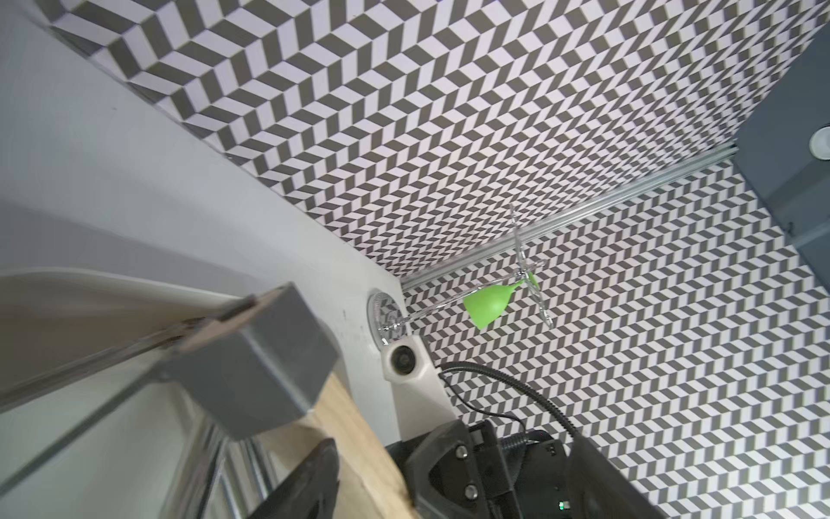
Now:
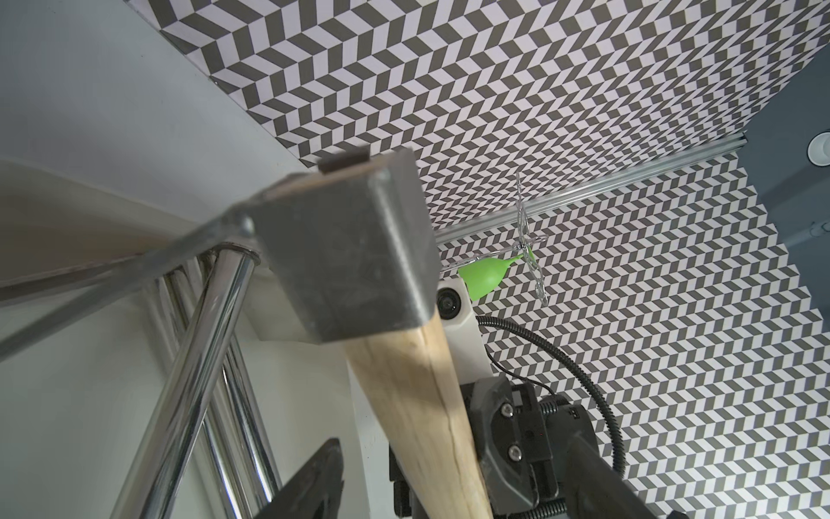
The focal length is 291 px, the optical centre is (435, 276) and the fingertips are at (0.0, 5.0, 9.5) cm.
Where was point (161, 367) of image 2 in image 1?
[184, 429]
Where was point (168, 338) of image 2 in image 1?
[191, 404]
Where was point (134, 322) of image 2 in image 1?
[164, 396]
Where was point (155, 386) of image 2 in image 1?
[178, 446]
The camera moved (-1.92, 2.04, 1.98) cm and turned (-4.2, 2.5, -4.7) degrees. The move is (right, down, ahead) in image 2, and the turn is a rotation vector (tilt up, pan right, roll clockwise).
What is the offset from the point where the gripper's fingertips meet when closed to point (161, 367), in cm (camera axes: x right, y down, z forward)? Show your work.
In image 1: (184, 429)
Lens distortion: small, but non-square pixels can throw off triangulation
Estimated depth ≈ 22.0 cm
Right of the camera ≈ -21.0 cm
Down from the camera ≈ 6.4 cm
From the fingertips = (right, down, depth) − fingertips = (-21.0, 6.4, 22.0) − (0.0, 5.0, 9.5) = (-21.0, 1.4, 12.5) cm
If I closed now, would that point be between the fingertips? no
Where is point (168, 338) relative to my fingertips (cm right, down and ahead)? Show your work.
In image 1: (191, 404)
Lens distortion: small, but non-square pixels can throw off triangulation
Estimated depth ≈ 21.9 cm
Right of the camera ≈ -20.3 cm
Down from the camera ≈ 4.4 cm
From the fingertips = (right, down, depth) − fingertips = (-20.3, 4.4, 21.9) − (0.0, 5.0, 9.5) = (-20.3, -0.6, 12.4) cm
If I closed now, would that point be between the fingertips? no
